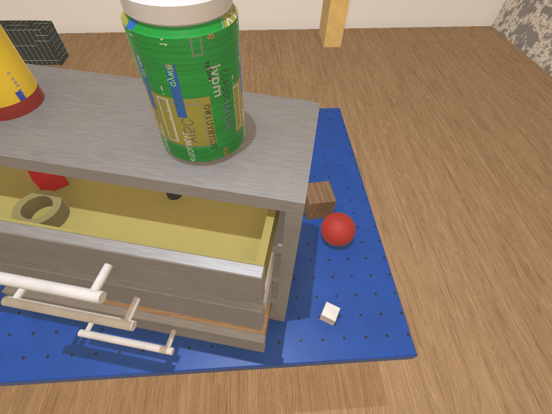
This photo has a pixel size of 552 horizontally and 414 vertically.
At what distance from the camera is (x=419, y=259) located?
1516mm

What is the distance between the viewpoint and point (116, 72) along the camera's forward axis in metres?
2.438

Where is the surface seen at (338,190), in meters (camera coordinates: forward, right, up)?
(0.750, 0.153, 0.041)

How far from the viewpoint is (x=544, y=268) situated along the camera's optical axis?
1506mm

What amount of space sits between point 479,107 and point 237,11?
266.8 centimetres

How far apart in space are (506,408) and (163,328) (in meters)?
1.352

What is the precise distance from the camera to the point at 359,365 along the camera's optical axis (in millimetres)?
1220

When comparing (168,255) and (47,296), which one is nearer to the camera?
(168,255)

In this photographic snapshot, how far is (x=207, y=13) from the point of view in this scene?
0.204 m

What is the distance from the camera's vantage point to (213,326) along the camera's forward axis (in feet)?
1.538

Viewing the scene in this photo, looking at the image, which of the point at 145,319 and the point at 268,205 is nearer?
the point at 268,205

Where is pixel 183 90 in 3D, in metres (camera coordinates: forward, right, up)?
(0.236, -0.071, 0.089)

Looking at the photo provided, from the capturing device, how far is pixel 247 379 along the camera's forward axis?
117.9 centimetres

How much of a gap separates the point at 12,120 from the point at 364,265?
0.594 meters

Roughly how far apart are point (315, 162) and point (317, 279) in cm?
32.8

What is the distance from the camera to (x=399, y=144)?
2.027 metres

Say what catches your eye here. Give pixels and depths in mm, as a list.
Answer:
- cube (319, 200): 653 mm

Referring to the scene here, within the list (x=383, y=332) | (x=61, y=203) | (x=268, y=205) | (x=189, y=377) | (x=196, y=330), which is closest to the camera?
(x=268, y=205)
